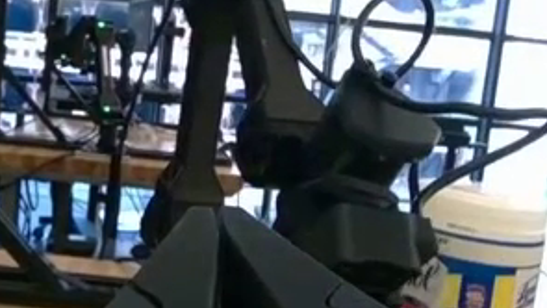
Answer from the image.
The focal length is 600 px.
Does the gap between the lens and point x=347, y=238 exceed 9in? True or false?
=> True.
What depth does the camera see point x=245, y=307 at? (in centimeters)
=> Around 8.7cm.
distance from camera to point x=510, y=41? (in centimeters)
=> Around 476.2cm.
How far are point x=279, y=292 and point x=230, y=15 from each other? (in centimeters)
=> Around 59.4cm.
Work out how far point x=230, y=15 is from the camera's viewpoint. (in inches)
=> Around 25.4in.
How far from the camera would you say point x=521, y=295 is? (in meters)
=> Around 0.515m.
